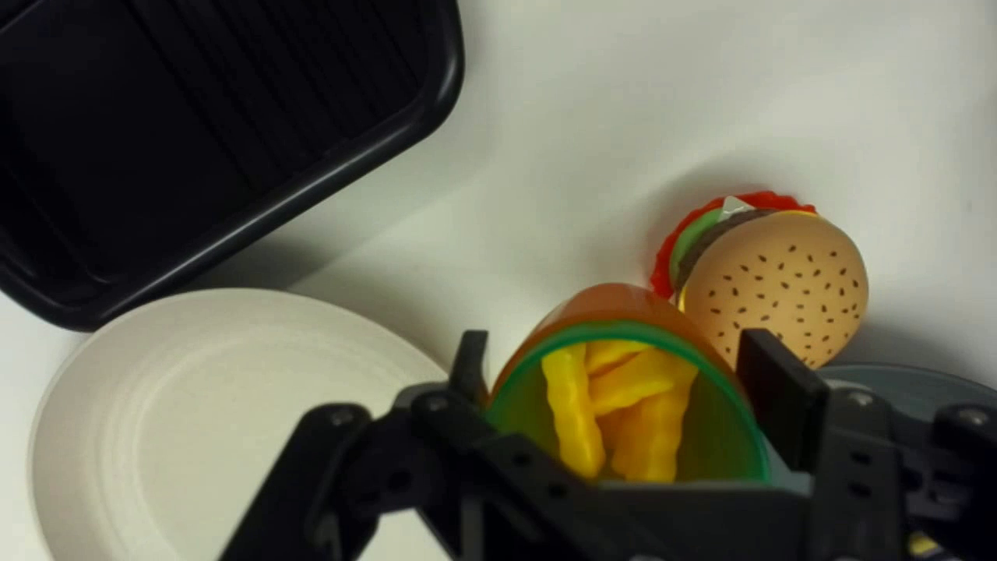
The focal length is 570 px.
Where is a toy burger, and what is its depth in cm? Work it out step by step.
Pixel: (779, 289)
Endpoints: (694, 211), (841, 348)
Apparent size = √((841 − 694)² + (348 − 211)²) = 201 px
True size ≈ 7.9 cm
Distance from the camera = focal length × true size / apparent size = 570 × 7.9 / 201 = 22.4 cm
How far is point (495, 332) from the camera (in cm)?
28.5
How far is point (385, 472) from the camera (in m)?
0.113
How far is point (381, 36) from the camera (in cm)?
24.7
